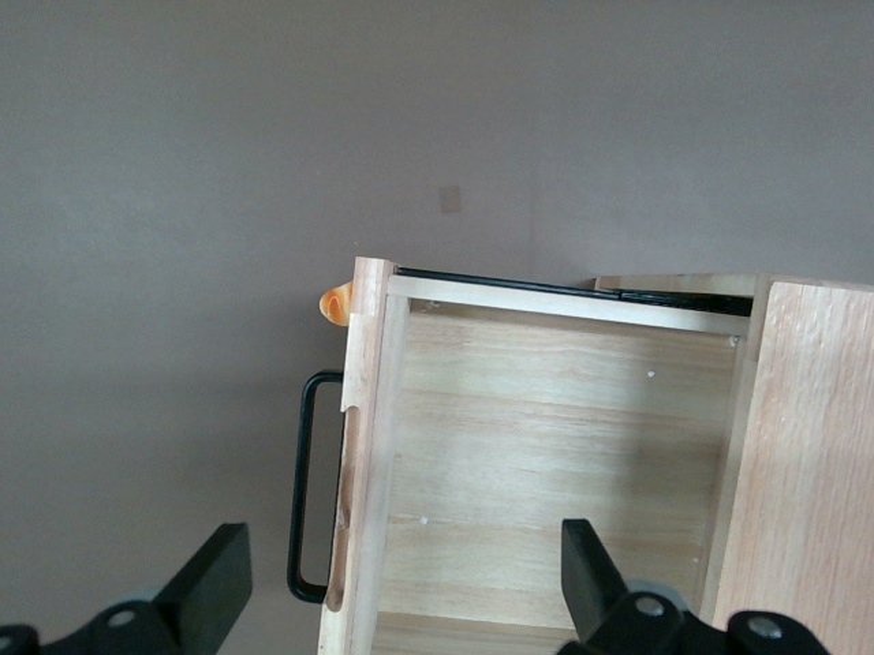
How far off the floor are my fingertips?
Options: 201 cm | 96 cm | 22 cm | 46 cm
46 cm
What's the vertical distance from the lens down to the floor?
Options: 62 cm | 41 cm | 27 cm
62 cm
